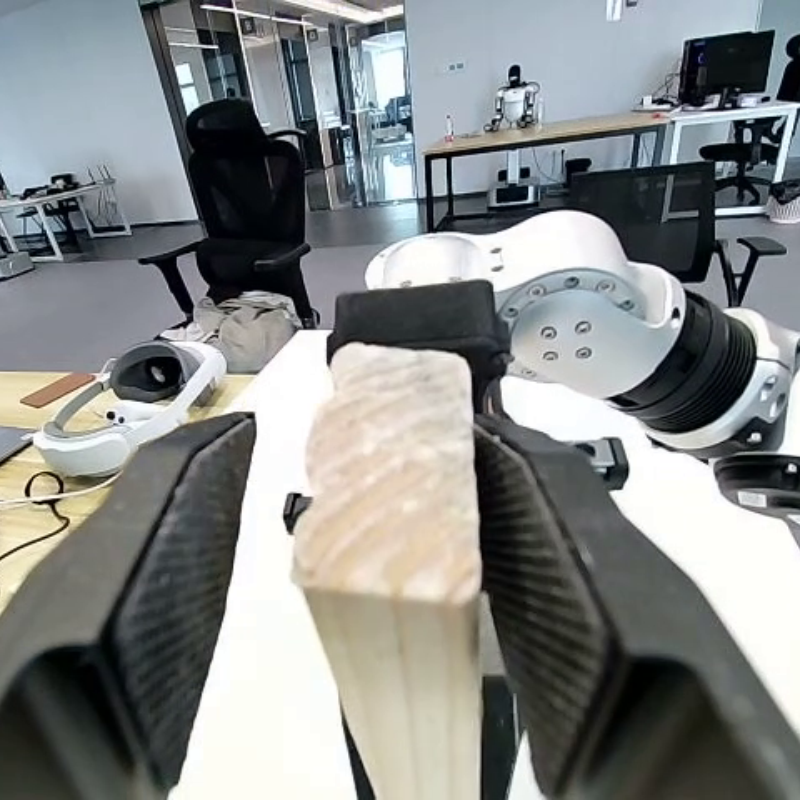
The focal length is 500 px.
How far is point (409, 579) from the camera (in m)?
0.062
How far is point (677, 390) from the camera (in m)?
0.222
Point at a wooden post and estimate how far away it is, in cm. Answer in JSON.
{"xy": [387, 559], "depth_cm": 6.4}
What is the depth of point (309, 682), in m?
0.404
